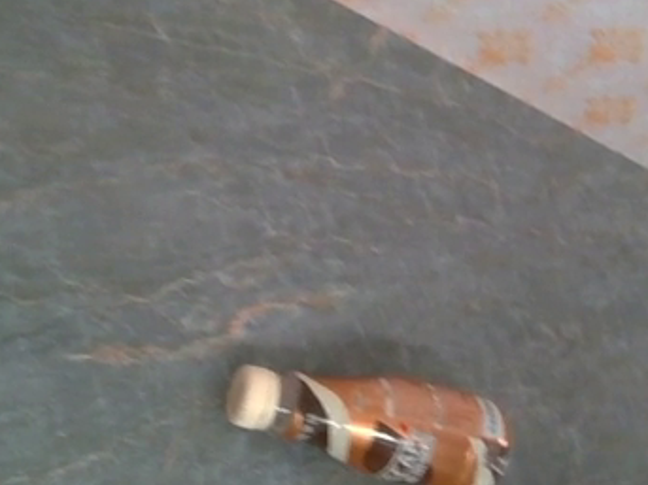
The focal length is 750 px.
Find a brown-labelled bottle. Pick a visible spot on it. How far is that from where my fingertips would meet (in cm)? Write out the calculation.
Where the fingertips would meet: at (342, 470), depth ~ 9.4 cm
Brown-labelled bottle: at (407, 431), depth ~ 40.5 cm
Forward = object depth - fingertip depth = 40.5 - 9.4 = 31.1 cm
Right of the fingertips ~ 3.9 cm
Down from the fingertips ~ 9.4 cm
Distance = sqrt(forward**2 + right**2 + down**2) = sqrt(31.1**2 + 3.9**2 + 9.4**2) = 32.7 cm
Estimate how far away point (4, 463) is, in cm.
33.3
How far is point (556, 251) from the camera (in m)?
0.638
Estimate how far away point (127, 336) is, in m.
0.389
